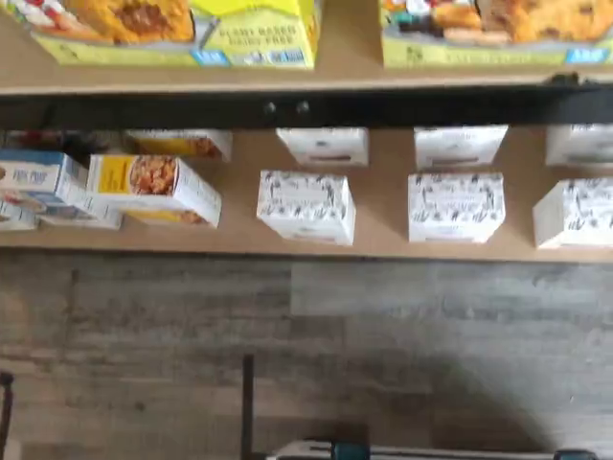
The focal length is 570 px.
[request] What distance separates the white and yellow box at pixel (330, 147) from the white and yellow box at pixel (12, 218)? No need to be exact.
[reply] 55 centimetres
